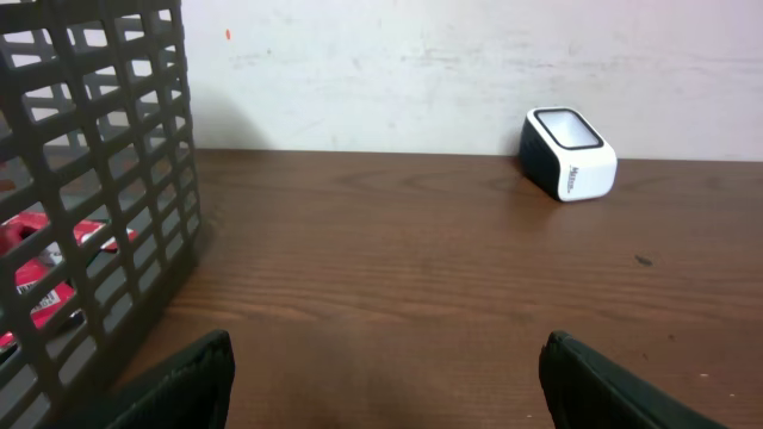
From the wrist cam's viewpoint, getting the tool on the basket at (97, 141) means going up.
For the fingertips to be even with the basket at (97, 141), the arm must advance 0.125 m.
Measured sideways from the fingers, the position of the basket at (97, 141) is 0.149 m to the left.
